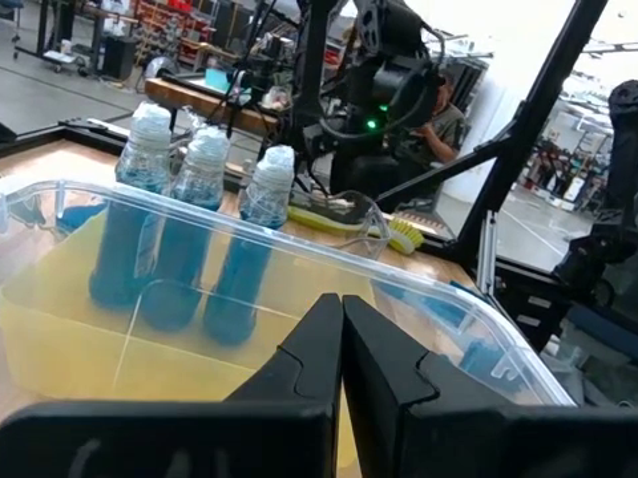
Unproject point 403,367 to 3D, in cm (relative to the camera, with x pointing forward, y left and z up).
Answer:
(6.9, -1.3, -2.1)

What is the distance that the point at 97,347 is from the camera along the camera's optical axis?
0.249 meters

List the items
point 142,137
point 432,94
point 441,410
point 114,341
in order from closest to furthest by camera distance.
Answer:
point 441,410 < point 114,341 < point 142,137 < point 432,94

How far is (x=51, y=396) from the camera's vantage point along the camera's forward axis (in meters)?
0.257

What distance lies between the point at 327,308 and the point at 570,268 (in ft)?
3.354

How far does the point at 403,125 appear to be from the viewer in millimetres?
567

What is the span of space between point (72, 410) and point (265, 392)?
0.030 metres

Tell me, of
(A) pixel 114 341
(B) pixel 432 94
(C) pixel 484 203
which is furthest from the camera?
(C) pixel 484 203

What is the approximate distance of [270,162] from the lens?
0.362m

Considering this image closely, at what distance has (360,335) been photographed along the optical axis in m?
0.082

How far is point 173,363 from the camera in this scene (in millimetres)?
250

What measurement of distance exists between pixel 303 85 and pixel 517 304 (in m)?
0.682

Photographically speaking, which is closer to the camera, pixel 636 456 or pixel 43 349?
pixel 636 456

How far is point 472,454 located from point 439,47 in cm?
55.9

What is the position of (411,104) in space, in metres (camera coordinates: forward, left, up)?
(0.542, -0.115, 0.169)

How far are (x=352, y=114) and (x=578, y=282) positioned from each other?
684 mm

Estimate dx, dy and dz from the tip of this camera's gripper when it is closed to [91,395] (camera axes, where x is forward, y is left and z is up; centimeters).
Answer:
(14.9, 14.7, -7.6)

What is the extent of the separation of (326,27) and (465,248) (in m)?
0.503

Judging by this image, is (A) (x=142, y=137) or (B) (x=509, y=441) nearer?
(B) (x=509, y=441)

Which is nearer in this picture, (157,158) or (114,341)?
(114,341)

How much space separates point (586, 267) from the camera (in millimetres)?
929

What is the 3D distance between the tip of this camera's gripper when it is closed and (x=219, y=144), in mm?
260

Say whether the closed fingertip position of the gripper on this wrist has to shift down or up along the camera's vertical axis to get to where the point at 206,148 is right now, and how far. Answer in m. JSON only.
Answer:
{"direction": "up", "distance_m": 0.091}

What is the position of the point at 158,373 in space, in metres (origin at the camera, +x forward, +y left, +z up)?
(0.253, 0.096, -0.081)

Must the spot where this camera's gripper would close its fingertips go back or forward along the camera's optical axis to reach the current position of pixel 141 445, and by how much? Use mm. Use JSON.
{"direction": "back", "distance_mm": 75}

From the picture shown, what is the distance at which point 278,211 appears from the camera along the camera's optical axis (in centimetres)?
36.5

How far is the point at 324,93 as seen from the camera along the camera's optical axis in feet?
2.255
